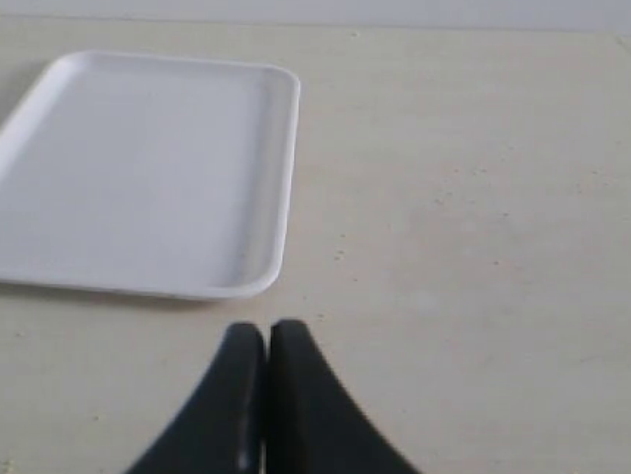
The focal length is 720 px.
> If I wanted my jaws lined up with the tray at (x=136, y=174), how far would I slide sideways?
left 0.083 m
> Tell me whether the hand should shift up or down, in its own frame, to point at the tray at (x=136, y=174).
down
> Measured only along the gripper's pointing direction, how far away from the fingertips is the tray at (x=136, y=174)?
~0.338 m
